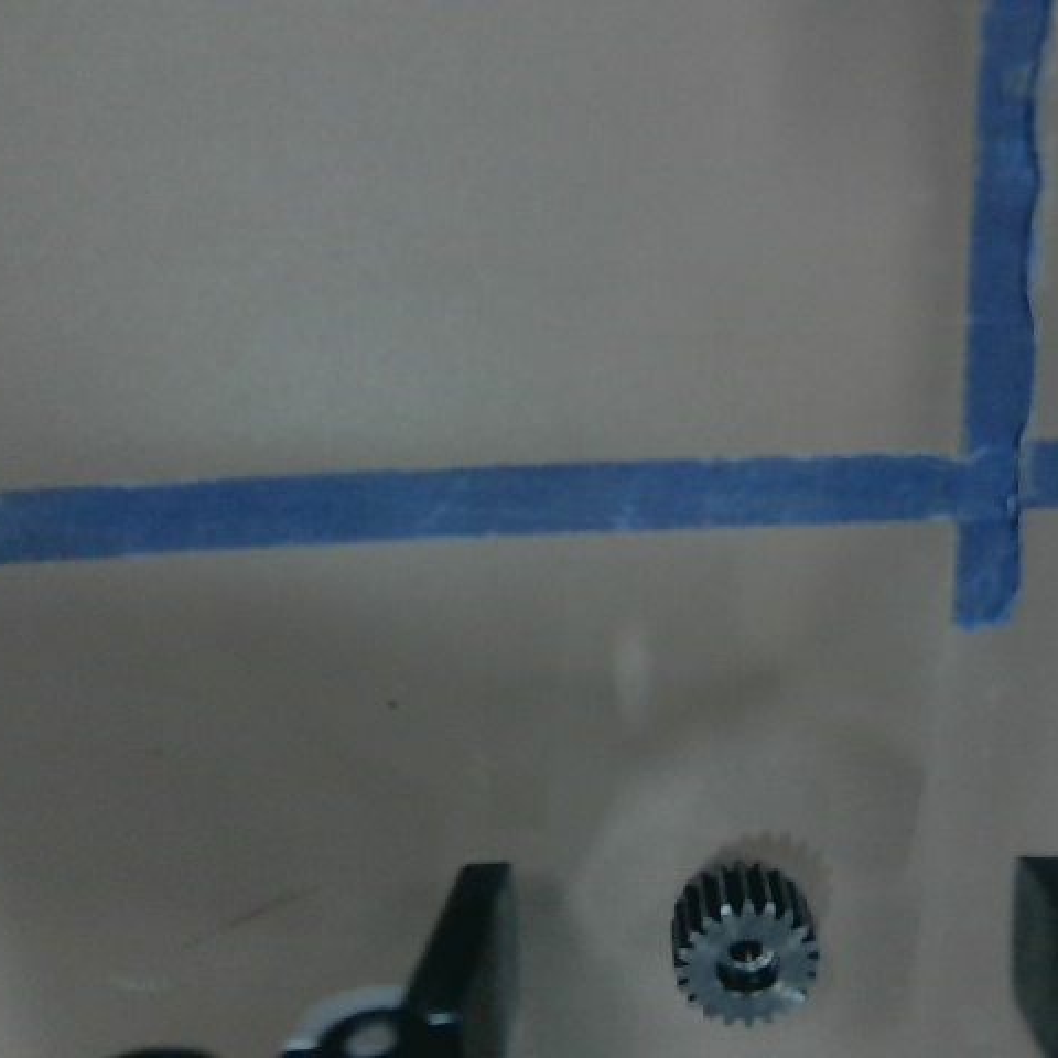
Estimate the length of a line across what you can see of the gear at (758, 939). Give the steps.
Physical span ≈ 2.2 cm
Endpoints: (675, 958), (813, 927)
Span in the image = √((813 - 675)² + (958 - 927)²) = 141 px
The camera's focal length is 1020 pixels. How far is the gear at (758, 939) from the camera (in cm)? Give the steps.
Distance = focal length × physical span / span in the image = 1020 × 2.2 / 141 = 15.9 cm
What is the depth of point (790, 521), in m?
0.146
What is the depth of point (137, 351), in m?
0.134
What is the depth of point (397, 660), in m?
0.147
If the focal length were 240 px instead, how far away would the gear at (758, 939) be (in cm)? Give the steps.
Distance = focal length × physical span / span in the image = 240 × 2.2 / 141 = 3.7 cm
